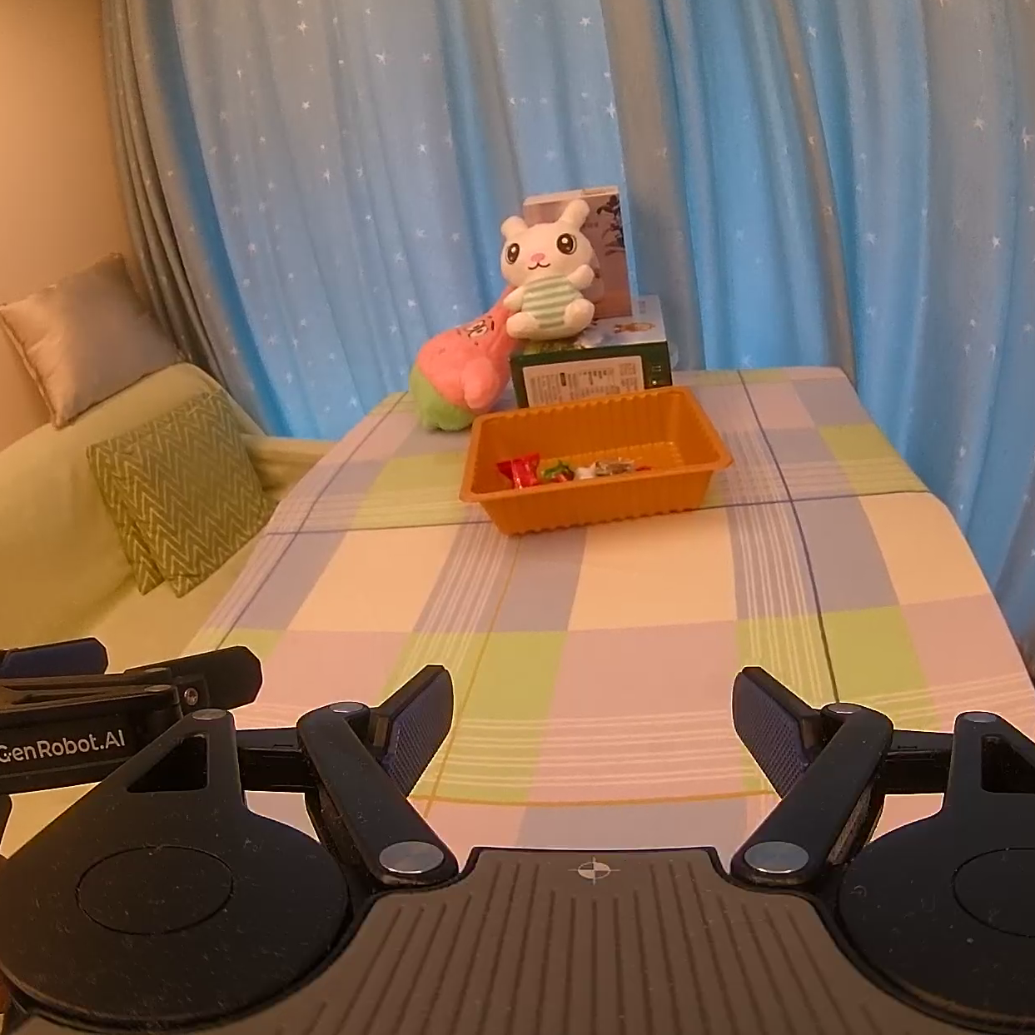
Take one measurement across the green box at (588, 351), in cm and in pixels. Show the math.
True size ≈ 20.2 cm
Opposite edges: (511, 365), (666, 339)
Size in pixels = √((666 - 511)² + (365 - 339)²) = 157 px
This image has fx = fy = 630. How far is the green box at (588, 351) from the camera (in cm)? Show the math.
Distance from the camera = focal length · true size / size in pixels = 630 · 20.2 / 157 = 81.1 cm
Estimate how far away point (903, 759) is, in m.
0.082
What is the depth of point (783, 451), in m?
0.750
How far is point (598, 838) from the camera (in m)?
0.375
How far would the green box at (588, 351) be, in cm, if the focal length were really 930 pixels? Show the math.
Distance from the camera = focal length · true size / size in pixels = 930 · 20.2 / 157 = 119.7 cm
